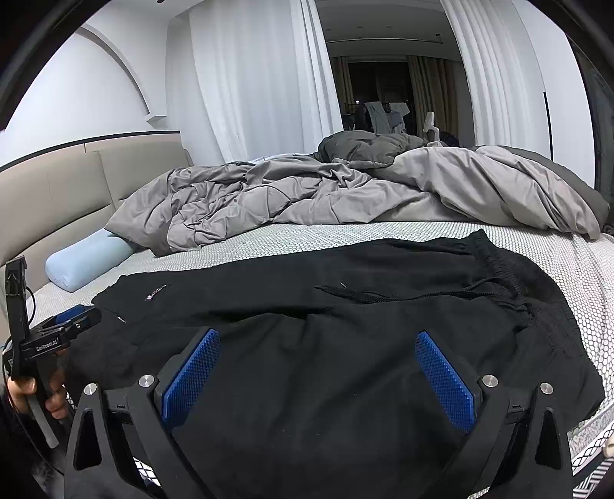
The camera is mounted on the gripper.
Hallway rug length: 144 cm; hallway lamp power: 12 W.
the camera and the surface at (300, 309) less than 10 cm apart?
no

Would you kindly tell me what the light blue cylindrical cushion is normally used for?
Resting or supporting the head or body

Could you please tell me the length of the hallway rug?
144 cm

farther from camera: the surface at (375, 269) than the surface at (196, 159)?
no

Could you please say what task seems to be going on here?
Handling or folding a black garment

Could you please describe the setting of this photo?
It is a bedroom with white walls and pale curtains.

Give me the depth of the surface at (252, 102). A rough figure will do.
182 cm

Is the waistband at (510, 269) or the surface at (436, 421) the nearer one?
the surface at (436, 421)

